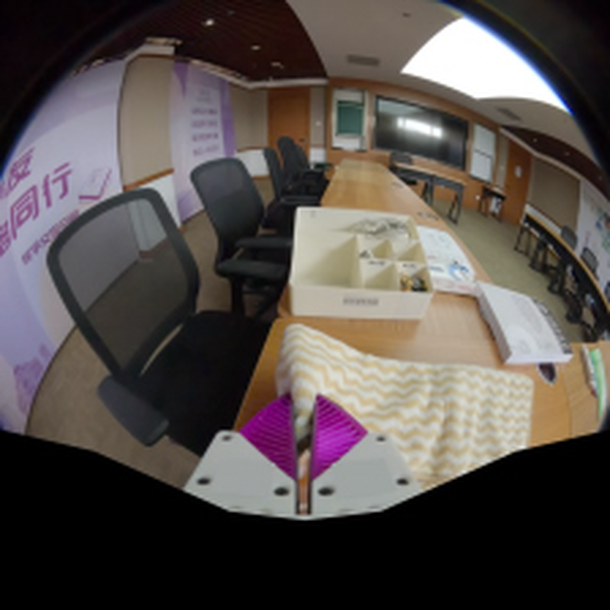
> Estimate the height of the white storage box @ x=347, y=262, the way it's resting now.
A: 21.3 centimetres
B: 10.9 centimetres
B
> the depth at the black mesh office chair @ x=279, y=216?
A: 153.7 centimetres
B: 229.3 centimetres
A
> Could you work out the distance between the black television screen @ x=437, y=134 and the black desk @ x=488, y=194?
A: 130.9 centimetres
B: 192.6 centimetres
B
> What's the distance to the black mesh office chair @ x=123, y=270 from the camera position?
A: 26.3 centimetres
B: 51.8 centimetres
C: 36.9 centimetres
B
